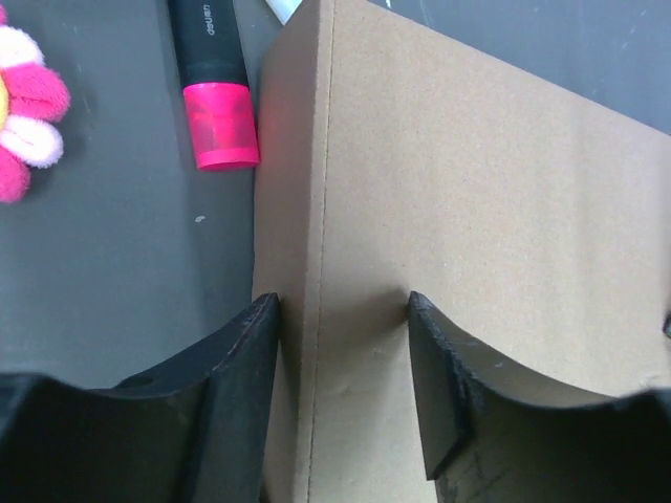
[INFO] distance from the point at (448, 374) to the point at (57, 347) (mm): 141
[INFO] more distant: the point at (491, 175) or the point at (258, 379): point at (491, 175)
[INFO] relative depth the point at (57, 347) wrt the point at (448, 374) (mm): 67
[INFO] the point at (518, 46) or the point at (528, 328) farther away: point at (518, 46)
